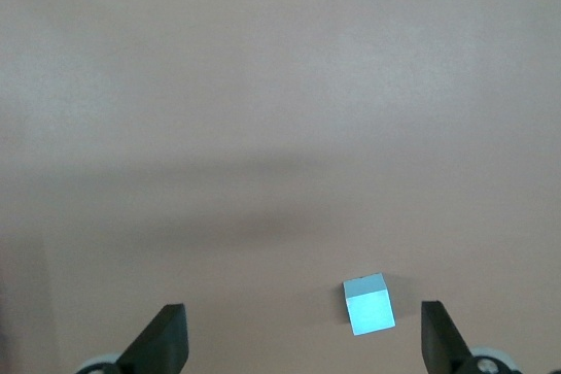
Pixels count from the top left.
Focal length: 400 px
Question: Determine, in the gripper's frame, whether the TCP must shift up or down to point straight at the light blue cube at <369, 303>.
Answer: Down

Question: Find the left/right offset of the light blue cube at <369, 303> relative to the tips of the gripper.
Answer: Right: 6.7 cm

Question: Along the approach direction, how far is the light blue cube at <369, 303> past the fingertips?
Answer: 38.6 cm

